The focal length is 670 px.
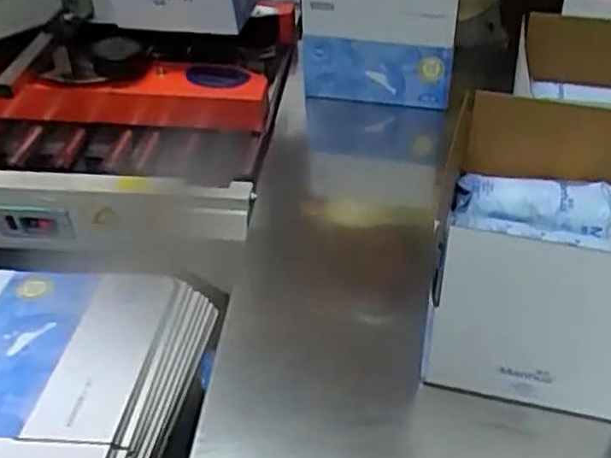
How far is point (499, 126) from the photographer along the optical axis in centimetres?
71.6

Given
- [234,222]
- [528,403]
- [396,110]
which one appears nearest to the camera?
[528,403]

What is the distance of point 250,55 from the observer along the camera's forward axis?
121.7cm

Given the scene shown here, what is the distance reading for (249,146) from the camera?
1067mm

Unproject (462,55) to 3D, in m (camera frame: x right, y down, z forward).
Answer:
(0.310, -0.343, 1.308)

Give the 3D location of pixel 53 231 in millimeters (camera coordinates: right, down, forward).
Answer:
(-350, 4, 986)

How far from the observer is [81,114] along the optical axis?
1033 millimetres

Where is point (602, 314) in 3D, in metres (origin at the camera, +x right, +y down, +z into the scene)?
(0.252, 0.072, 0.550)

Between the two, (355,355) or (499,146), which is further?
(355,355)

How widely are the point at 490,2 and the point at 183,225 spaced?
0.681 metres

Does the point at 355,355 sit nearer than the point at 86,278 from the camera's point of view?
No

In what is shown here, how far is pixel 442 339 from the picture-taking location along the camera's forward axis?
632 mm

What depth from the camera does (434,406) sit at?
69.1cm

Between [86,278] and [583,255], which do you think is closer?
[583,255]

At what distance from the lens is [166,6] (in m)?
0.913

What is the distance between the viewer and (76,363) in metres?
0.754

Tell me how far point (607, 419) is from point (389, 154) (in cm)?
64.9

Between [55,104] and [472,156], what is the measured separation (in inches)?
24.38

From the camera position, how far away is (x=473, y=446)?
70.3cm

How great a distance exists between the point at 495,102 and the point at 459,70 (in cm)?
70.0

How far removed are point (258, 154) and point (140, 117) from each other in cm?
18.4

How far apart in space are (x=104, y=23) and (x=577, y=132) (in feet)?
2.187

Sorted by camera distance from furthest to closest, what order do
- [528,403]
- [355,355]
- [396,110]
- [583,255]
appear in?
[355,355] > [396,110] > [528,403] > [583,255]
